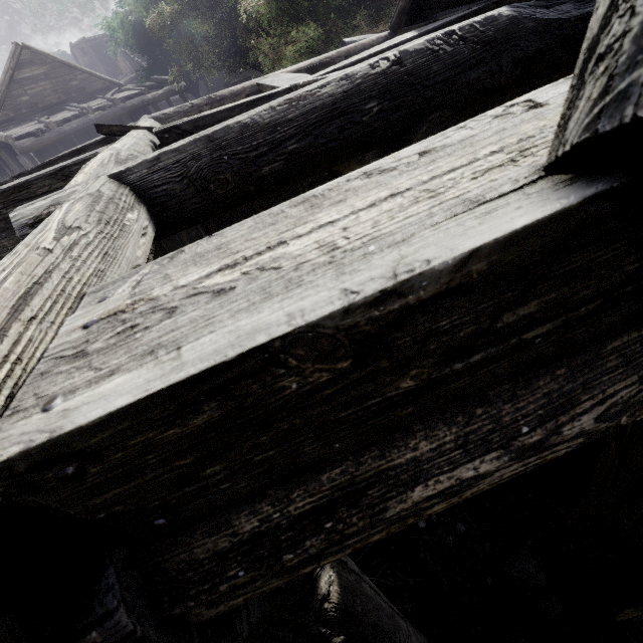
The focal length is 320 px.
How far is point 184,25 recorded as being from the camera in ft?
94.0

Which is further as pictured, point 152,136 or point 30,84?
point 30,84

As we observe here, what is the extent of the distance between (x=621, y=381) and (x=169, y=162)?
2044 mm

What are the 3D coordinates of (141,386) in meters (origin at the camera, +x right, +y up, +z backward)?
(-0.24, -0.09, -0.43)

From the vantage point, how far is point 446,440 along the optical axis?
0.69 meters

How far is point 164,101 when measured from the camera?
38906mm

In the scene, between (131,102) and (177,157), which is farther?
(131,102)

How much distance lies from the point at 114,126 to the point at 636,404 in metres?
5.17

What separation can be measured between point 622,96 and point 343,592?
1819 mm

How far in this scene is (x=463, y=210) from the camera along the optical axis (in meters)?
0.50

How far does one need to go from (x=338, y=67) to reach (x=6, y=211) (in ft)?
12.6

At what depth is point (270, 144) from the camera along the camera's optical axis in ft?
5.76

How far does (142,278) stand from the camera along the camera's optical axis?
73 cm

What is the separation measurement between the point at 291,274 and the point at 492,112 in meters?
0.69

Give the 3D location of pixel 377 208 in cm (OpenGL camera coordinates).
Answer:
(10, 21, -60)

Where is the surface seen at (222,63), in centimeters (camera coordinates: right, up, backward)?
(-654, 1702, -2123)

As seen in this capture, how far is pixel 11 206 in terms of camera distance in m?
3.35

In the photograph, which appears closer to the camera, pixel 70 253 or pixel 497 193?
pixel 497 193

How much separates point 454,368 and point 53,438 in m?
0.61

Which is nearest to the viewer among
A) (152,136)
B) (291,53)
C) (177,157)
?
(177,157)

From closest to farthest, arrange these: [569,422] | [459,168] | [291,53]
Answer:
[459,168]
[569,422]
[291,53]

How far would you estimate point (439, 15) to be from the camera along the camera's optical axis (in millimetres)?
4570

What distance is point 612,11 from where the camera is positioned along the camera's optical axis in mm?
418
